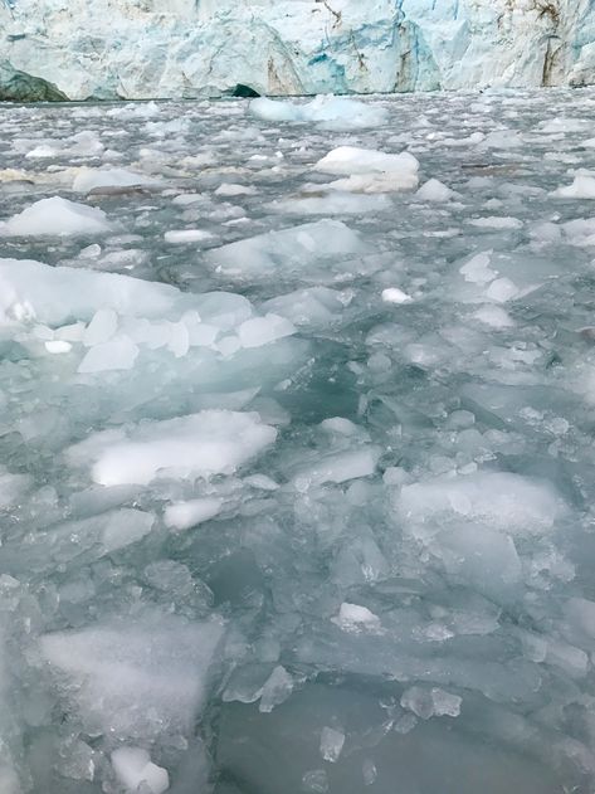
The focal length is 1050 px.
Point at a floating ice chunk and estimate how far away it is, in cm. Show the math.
Pixel: (175, 448)
Edges: (72, 461), (276, 433)
Size in the image = sqrt((276 - 72)^2 + (461 - 433)^2) = 206 px
Actual size: about 88.0 cm
Distance = focal length * actual size / size in the image = 1050 * 88.0 / 206 = 448.5 cm
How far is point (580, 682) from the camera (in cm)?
345.8
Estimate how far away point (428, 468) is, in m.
4.366
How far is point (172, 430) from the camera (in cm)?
464.3
